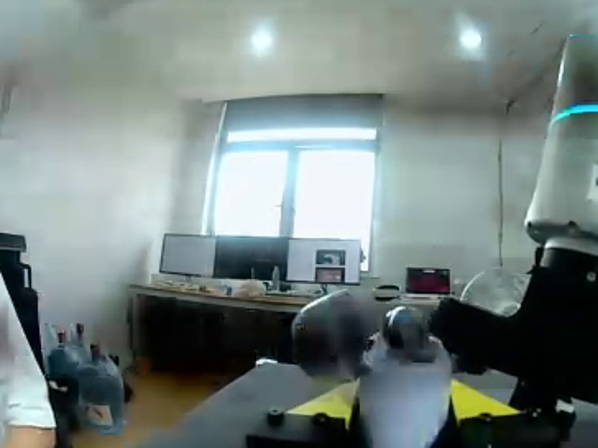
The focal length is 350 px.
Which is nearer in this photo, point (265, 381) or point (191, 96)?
point (265, 381)

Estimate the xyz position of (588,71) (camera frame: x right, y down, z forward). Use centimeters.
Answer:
(16.0, -9.8, 13.6)

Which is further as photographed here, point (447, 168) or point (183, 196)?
point (183, 196)

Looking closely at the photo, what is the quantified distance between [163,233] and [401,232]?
217.0 cm

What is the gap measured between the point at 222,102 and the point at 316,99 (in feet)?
3.31

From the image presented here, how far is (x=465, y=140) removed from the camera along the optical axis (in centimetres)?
271.3

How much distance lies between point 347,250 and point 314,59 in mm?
1551

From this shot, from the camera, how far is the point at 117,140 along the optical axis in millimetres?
2494

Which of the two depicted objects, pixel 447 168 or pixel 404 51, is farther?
pixel 447 168

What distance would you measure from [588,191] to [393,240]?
2.72m

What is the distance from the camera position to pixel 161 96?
293.1 cm

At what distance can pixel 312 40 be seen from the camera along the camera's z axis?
236.6 cm

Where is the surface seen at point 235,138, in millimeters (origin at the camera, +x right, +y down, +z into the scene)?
(-679, -862, 3450)

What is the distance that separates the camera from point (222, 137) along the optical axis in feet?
11.38

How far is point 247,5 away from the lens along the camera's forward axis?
79.93 inches

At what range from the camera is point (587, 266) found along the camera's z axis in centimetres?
12.9

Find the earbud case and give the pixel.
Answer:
(404, 373)

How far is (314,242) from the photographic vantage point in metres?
2.58
